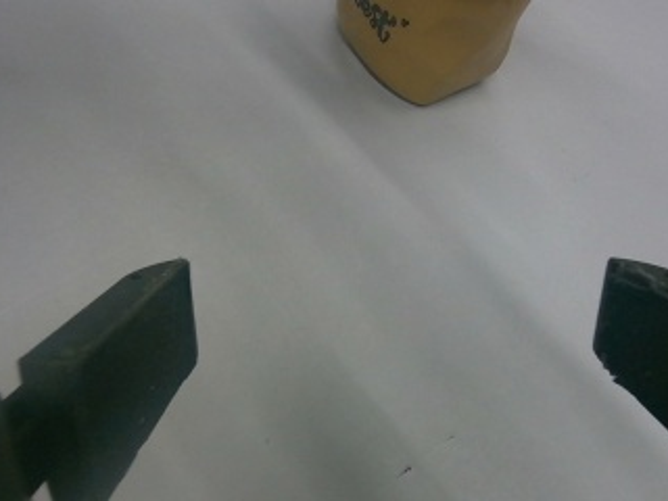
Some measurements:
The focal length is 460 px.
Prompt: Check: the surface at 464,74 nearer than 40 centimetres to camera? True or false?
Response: True.

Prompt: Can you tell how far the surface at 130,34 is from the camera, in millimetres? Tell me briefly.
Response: The surface at 130,34 has a depth from the camera of 210 millimetres.

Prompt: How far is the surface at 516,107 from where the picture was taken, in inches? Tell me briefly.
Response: The distance between the lens and the surface at 516,107 is 8.5 inches.

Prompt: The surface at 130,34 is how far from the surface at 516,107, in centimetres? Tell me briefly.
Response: The distance of the surface at 516,107 from the surface at 130,34 is about 18.4 centimetres.

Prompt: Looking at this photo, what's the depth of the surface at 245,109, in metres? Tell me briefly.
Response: Seen from the camera, the surface at 245,109 lies at a depth of 0.198 metres.

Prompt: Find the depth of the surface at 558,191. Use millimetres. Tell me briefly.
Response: From the lens, the surface at 558,191 is about 196 millimetres away.

